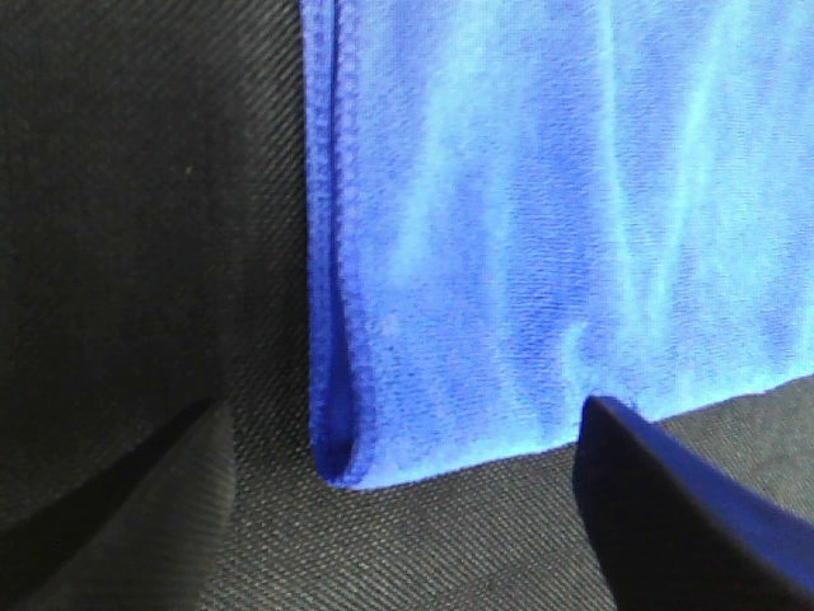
**Question:** To line the hand up with the towel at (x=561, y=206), how far left or right, and how far up or down? (Unit: cm)
**Answer:** right by 4.4; up by 2.9

**Question:** how far in front of the tool tip is the towel, along the approach
(Unit: cm) Leave out the unit.
**Answer:** 6.7

